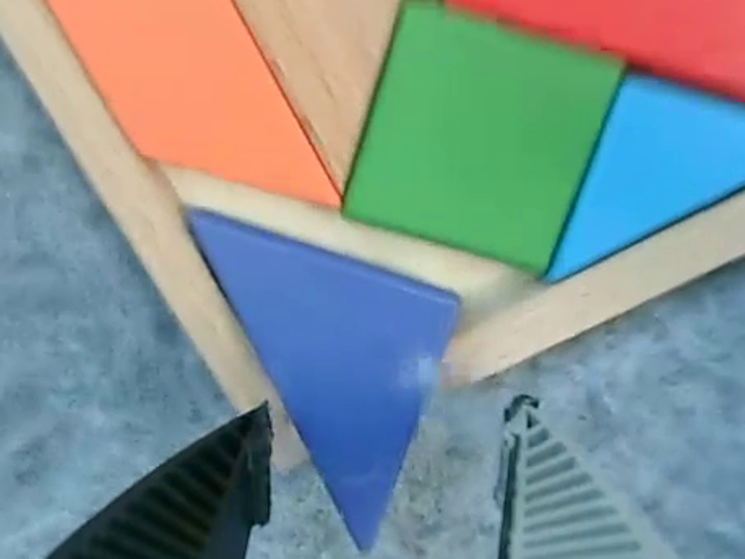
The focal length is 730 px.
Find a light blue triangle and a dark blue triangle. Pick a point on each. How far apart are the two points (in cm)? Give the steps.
Light blue triangle: pixel (677, 148), depth ~ 11.4 cm
Dark blue triangle: pixel (349, 333), depth ~ 12.5 cm
Difference across the image ~ 5.8 cm
Depth difference = 12.5 - 11.4 = 1.1 cm
Distance = sqrt(difference across the image**2 + depth difference**2) = sqrt(5.8**2 + 1.1**2) = 5.9 cm
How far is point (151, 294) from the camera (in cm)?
13.5
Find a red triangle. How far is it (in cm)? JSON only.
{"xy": [706, 2], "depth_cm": 10.8}
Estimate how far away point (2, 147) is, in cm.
12.7
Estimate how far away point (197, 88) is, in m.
0.114
